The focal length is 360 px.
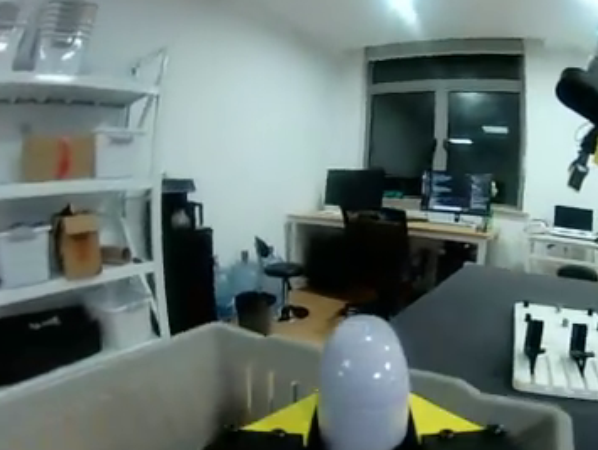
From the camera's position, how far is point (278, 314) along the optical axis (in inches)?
100.98

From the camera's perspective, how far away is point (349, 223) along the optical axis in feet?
7.549

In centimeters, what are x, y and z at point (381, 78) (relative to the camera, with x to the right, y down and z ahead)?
(83.3, -161.1, 355.2)

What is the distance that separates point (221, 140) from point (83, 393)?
8.111 ft

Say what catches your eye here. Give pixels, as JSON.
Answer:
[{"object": "box wall", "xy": [61, 417]}, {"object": "case", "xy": [363, 388]}]

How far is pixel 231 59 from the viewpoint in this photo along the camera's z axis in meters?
2.480

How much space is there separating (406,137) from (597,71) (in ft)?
10.581

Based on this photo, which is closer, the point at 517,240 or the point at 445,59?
the point at 517,240

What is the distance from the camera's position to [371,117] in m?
3.639

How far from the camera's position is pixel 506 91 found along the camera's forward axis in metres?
2.736

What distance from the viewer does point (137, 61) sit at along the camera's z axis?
6.240 feet

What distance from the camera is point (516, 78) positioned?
2.656m

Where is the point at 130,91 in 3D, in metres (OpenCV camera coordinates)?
(-0.860, -0.671, 1.547)

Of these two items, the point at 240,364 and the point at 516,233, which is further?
the point at 516,233

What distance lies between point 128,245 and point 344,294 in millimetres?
1879

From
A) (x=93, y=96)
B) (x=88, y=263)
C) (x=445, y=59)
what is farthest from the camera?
(x=445, y=59)

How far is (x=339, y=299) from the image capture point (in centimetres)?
299.1

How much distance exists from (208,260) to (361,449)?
2158 millimetres
